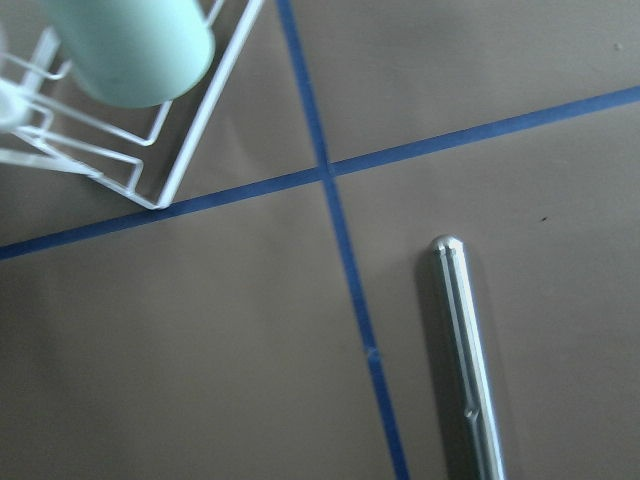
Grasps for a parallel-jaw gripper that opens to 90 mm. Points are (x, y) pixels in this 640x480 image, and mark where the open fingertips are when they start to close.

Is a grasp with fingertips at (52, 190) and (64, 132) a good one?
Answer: Yes

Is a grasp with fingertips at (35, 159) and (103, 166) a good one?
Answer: No

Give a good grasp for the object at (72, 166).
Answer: [[68, 125], [69, 199]]

